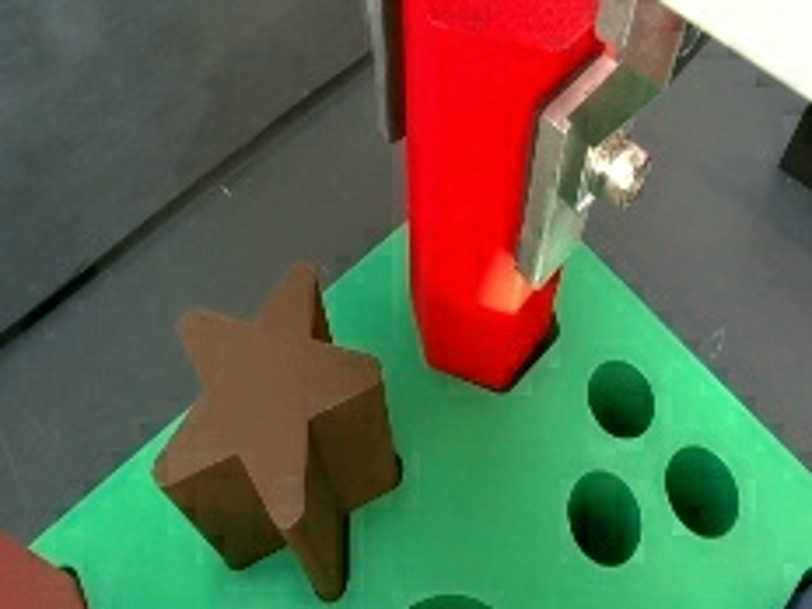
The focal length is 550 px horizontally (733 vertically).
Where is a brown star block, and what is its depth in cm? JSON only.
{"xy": [288, 435], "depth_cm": 12.6}
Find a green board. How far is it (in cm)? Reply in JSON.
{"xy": [617, 530], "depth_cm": 18.2}
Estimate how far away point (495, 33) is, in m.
0.110
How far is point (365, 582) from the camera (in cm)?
15.9
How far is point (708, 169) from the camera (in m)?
0.297
